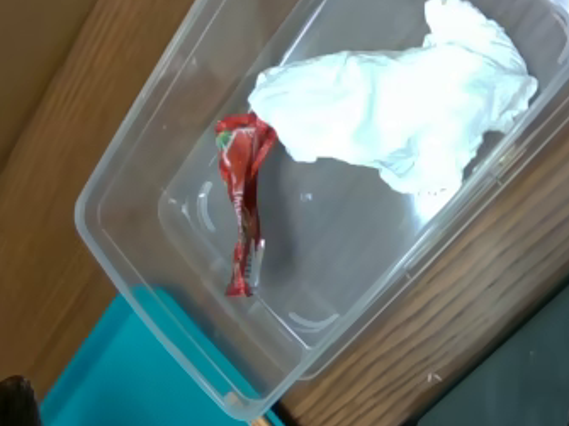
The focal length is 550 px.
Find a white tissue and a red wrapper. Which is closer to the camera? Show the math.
White tissue: pixel (391, 112), depth ≈ 33.7 cm
Red wrapper: pixel (243, 133), depth ≈ 39.8 cm
Depths: 33.7 < 39.8
Closer to the camera: white tissue
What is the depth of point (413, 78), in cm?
32.3
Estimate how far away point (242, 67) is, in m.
0.404
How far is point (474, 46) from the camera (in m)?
0.312
